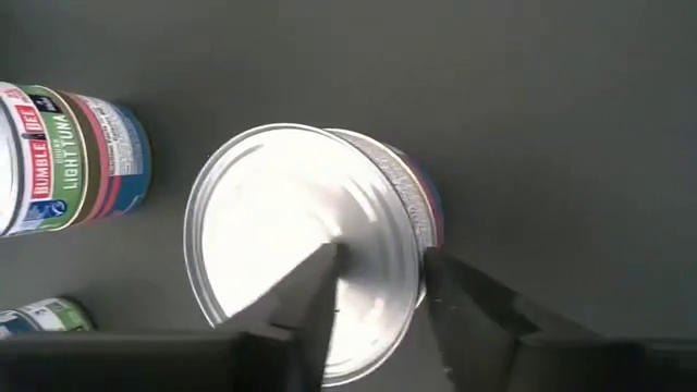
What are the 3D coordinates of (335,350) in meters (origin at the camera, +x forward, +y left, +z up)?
(0.111, 0.003, -0.048)

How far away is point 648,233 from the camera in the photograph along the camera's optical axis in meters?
0.142

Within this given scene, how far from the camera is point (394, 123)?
17.5cm

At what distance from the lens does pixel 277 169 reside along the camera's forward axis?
109mm

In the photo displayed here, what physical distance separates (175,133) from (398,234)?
0.186 m

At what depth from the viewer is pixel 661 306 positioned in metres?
0.144

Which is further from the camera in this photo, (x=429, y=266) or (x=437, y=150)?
(x=437, y=150)

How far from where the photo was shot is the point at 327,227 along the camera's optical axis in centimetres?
10.7

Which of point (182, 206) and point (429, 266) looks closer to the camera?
point (429, 266)

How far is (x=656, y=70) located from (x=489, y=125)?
62 millimetres

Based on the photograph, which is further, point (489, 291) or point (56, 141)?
point (56, 141)

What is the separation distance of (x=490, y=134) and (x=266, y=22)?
0.439 feet

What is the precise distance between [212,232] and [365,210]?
0.056 m

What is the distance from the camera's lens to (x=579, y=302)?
0.155 m

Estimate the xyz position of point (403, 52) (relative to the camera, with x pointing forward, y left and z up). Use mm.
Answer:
(169, -27, 70)

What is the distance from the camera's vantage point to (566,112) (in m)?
0.148

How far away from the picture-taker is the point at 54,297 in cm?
29.1

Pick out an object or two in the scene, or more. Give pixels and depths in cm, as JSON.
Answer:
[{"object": "stacked silver-topped round tin", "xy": [300, 235], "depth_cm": 11.1}]
